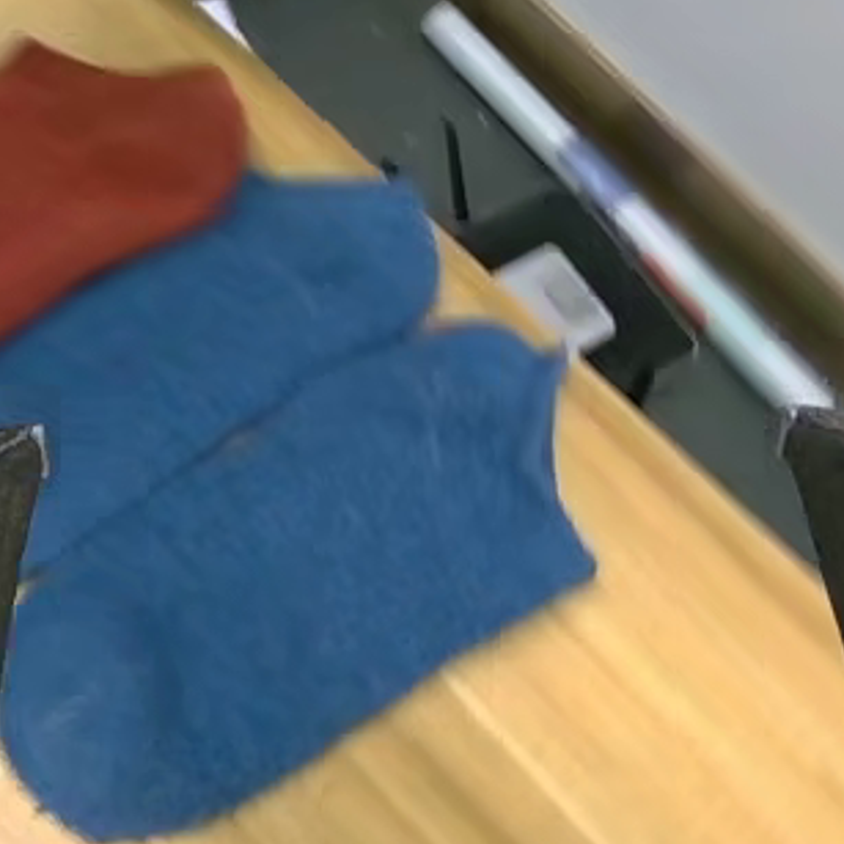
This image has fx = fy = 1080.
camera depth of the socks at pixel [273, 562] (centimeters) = 27.2
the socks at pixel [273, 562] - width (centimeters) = 7.7
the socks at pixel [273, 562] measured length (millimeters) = 163
